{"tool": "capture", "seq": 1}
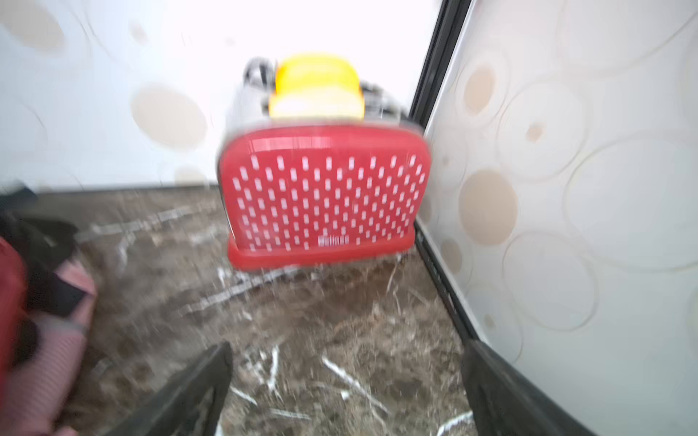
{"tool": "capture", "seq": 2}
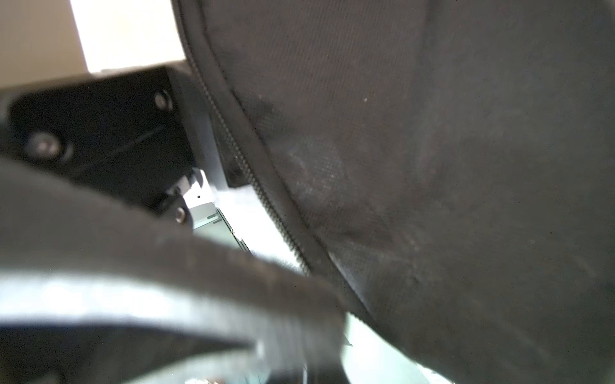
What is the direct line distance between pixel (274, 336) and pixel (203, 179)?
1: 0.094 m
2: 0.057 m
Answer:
1: 0.094 m
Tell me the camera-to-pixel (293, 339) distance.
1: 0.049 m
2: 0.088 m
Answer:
1: 0.049 m
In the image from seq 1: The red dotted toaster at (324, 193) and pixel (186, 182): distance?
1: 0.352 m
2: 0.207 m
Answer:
1: 0.352 m
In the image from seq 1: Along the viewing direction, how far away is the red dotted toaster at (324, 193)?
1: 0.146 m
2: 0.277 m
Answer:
2: 0.277 m
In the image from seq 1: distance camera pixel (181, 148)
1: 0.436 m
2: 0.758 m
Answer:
1: 0.436 m
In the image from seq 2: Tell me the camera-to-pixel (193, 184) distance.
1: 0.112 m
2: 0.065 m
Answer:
1: 0.112 m
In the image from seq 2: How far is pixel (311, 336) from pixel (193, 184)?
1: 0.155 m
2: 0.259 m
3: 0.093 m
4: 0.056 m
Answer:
3: 0.093 m
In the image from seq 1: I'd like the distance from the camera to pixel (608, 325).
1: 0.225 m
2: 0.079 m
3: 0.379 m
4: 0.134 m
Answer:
1: 0.225 m
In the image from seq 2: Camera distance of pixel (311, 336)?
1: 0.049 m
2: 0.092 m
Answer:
1: 0.049 m
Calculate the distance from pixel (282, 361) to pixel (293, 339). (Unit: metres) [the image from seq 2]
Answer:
0.008 m
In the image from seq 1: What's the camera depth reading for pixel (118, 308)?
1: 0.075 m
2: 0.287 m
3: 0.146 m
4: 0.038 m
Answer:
2: 0.287 m
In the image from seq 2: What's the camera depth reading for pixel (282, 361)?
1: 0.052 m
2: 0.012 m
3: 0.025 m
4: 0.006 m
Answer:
1: 0.052 m
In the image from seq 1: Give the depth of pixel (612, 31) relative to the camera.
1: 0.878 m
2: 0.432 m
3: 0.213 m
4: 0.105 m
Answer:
3: 0.213 m
